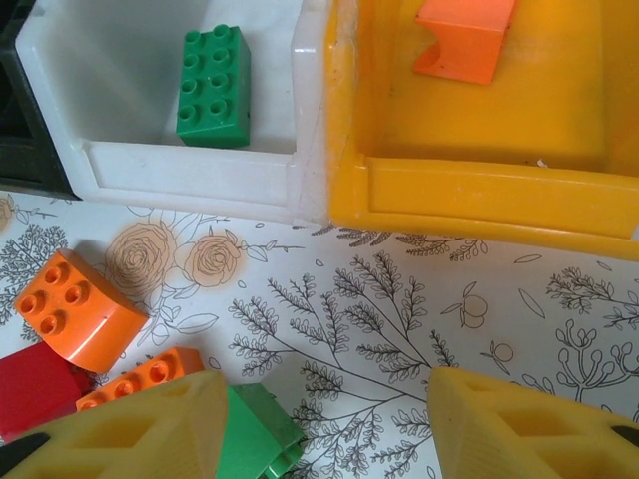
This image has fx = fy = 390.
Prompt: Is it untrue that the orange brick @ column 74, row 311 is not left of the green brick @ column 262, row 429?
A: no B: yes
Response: B

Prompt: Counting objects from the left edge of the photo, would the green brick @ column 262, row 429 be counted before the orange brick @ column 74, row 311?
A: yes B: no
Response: B

